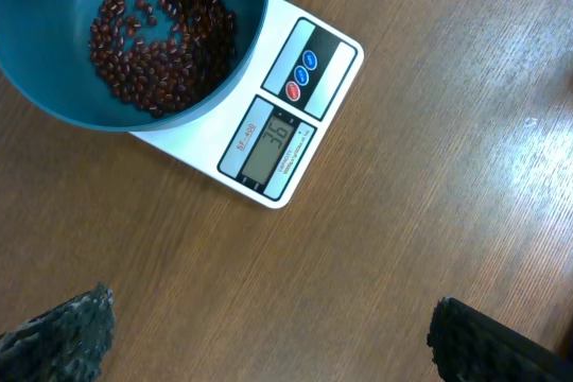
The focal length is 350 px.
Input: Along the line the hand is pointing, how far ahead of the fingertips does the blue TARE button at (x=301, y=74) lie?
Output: about 21.8 cm
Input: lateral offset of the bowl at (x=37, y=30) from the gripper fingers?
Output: left: 16.0 cm
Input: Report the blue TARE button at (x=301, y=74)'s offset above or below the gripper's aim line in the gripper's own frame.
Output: up: 3.5 cm
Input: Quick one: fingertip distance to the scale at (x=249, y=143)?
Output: about 19.2 cm
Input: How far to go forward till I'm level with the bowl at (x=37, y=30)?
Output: about 18.0 cm
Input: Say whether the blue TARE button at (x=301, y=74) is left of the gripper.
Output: no
